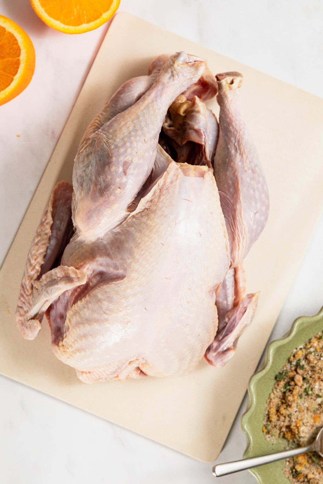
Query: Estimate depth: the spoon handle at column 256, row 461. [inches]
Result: Approximately 25.7 inches.
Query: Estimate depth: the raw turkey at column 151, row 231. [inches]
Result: Approximately 22.7 inches.
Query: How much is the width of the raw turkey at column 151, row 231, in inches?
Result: I'd say 7.4 inches.
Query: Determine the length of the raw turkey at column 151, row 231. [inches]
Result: Best guess, 12.2 inches.
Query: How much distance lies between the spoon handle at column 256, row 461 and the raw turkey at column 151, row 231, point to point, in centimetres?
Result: Close to 26.5 centimetres.
